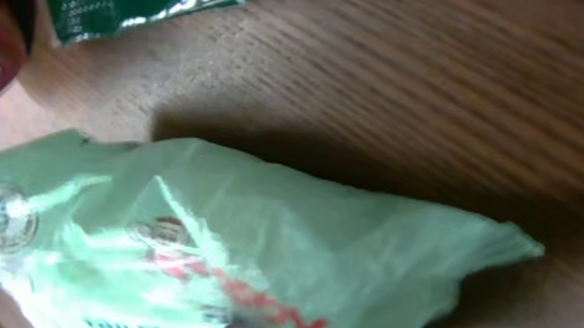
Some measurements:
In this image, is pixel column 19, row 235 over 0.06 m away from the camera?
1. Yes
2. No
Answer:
1
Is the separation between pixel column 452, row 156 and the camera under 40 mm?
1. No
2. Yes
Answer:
1
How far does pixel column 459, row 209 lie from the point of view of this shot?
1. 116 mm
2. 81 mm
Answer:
2
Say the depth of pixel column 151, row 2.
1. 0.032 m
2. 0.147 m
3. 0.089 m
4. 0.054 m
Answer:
3
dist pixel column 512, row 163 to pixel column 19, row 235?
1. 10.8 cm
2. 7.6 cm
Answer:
1
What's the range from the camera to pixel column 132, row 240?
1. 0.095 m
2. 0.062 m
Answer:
1
